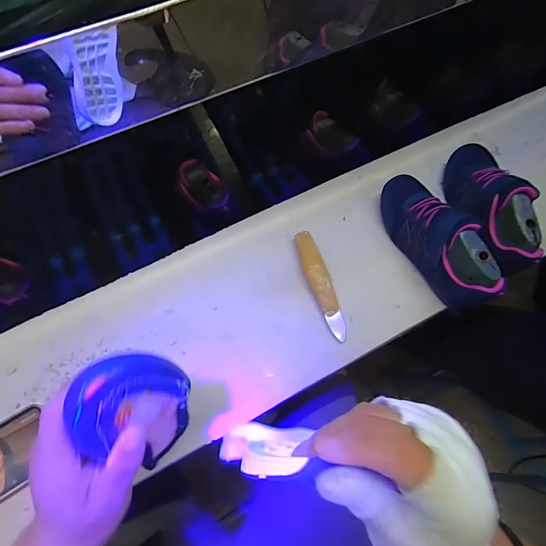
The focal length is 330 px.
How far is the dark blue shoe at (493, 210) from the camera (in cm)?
48.7
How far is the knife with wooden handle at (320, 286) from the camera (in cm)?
46.8
